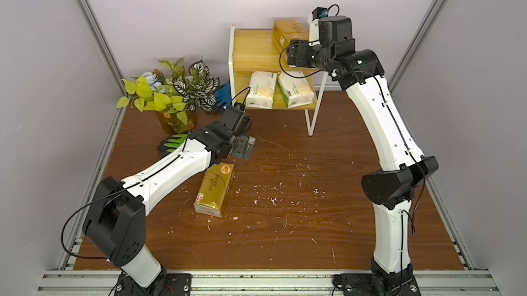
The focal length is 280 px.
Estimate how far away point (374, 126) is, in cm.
54.3
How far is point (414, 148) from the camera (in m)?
0.519
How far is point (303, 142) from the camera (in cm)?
107.3
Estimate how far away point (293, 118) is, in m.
1.135
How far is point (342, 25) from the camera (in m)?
0.567
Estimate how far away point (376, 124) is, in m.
0.533
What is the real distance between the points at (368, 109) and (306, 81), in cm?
42.9
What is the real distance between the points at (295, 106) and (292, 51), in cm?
26.6
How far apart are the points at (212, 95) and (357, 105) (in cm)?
49.5
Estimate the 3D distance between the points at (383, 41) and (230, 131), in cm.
78.5
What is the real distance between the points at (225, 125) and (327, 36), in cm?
30.0
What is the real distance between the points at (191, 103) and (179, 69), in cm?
17.8
